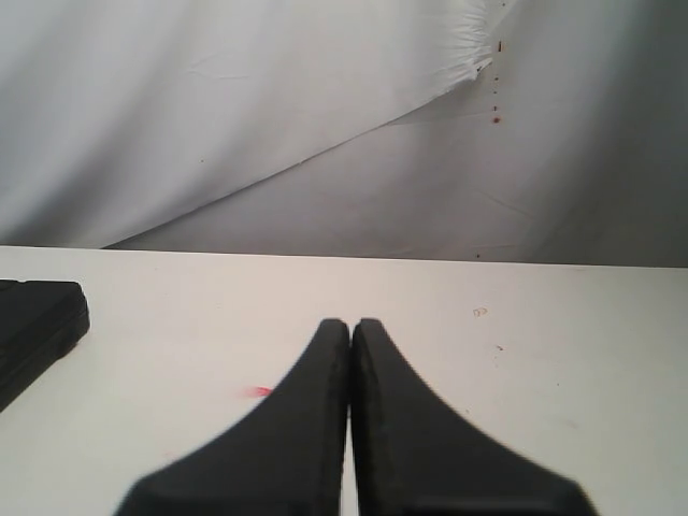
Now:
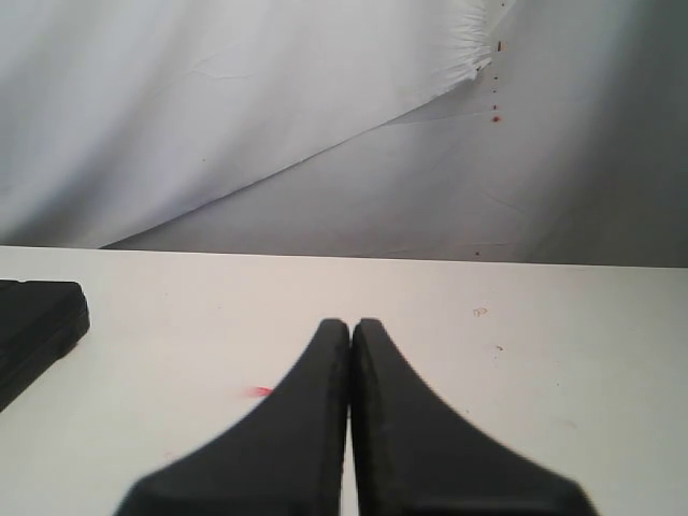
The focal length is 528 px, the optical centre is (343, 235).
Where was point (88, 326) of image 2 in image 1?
[88, 326]
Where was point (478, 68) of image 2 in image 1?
[479, 68]
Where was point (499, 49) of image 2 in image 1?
[499, 50]
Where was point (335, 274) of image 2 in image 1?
[336, 275]
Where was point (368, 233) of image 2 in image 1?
[368, 234]
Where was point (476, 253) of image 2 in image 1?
[477, 253]
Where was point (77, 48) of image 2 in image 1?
[78, 49]
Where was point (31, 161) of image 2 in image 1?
[31, 162]
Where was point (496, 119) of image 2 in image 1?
[496, 120]
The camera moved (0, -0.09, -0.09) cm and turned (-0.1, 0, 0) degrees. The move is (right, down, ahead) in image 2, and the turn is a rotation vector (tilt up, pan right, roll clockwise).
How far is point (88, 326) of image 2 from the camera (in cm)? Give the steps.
Same point in image 1: (88, 326)
Lens distortion: small
Without the rotation = (88, 326) rotated by (0.1, 0, 0) degrees = (88, 325)
Disparity in y = 325 - 326 = -1 px, too small to triangulate
Estimated depth: about 56.9 cm
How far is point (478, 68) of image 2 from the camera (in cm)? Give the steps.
Same point in image 1: (479, 68)
Lens distortion: small
Without the rotation = (479, 68) rotated by (0.1, 0, 0) degrees = (479, 67)
Disparity in x = 479 - 478 = 1 px, too small to triangulate
Estimated depth: about 84.0 cm
